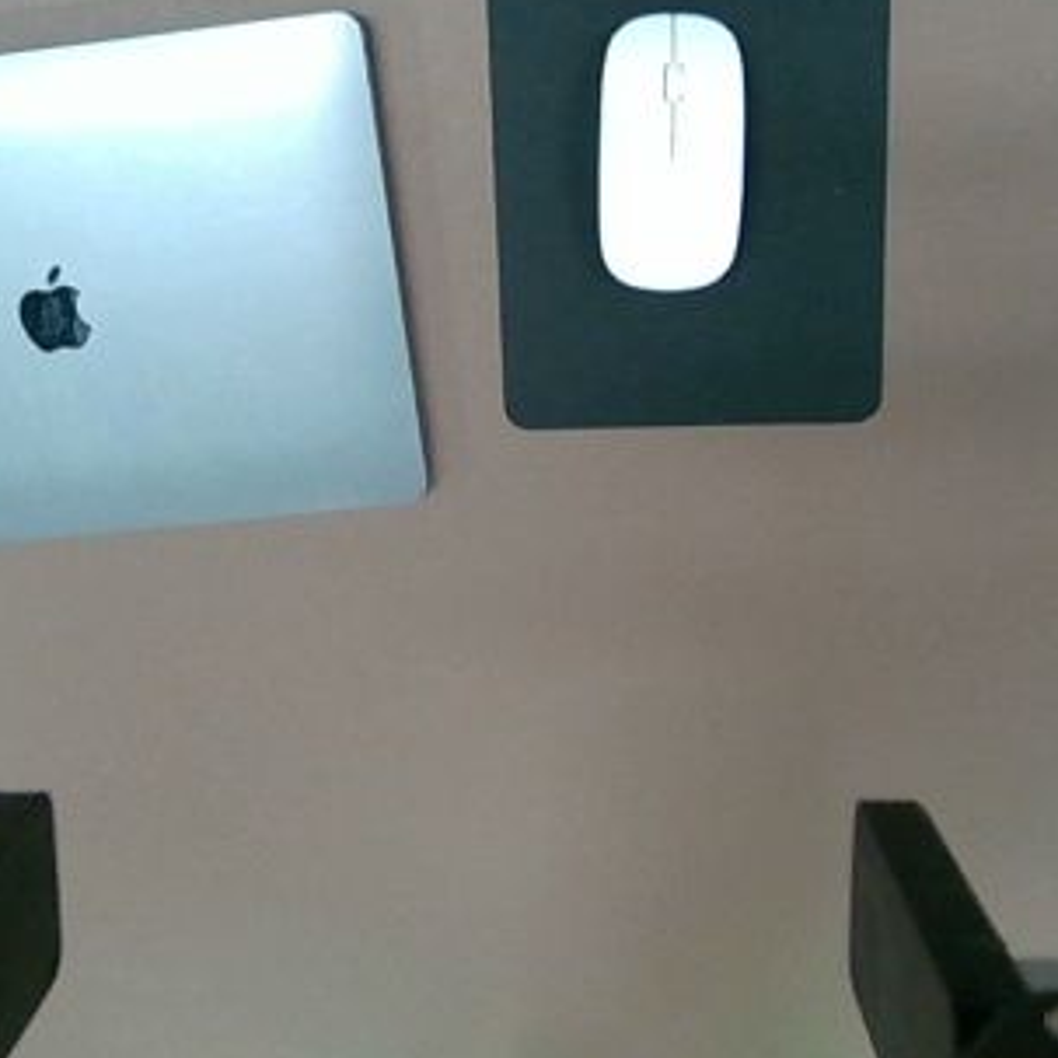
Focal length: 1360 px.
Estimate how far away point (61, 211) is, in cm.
57.2
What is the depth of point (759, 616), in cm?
61.6
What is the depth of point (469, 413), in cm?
59.7
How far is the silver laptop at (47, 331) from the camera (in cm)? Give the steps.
Real span ~ 20.9 cm
Edges: (12, 57), (73, 531)
Span in pixels = sqrt((73 - 12)**2 + (531 - 57)**2) = 478 px
Depth = focal length * real span / span in pixels = 1360 * 20.9 / 478 = 59.5 cm
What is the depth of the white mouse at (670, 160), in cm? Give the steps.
Real span ~ 11.1 cm
Edges: (670, 15), (670, 291)
Span in pixels = 291 - 15 = 276 px
Depth = focal length * real span / span in pixels = 1360 * 11.1 / 276 = 54.7 cm
